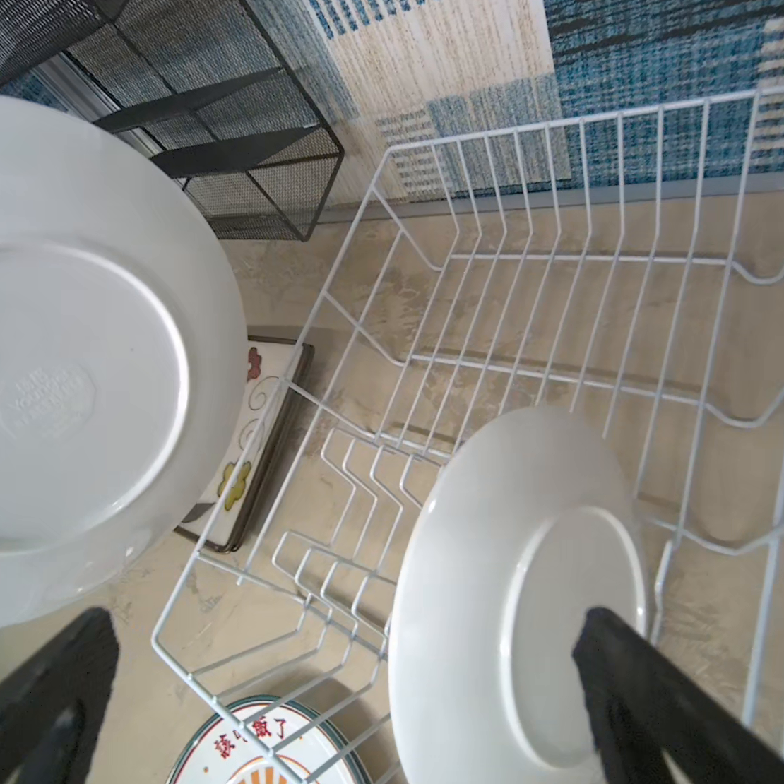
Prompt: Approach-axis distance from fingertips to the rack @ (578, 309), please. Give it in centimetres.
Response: 33.0 centimetres

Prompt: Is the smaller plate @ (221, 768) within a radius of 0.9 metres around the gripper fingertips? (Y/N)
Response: Y

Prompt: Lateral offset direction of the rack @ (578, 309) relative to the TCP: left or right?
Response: Right

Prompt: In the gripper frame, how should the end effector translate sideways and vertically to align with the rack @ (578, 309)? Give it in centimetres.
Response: 20.6 centimetres right; 5.5 centimetres down

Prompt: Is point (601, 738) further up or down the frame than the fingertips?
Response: Down

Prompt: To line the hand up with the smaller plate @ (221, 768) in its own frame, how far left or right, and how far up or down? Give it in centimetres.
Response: 9.6 centimetres left; 34.1 centimetres down

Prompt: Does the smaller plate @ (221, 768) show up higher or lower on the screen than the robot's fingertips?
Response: Lower

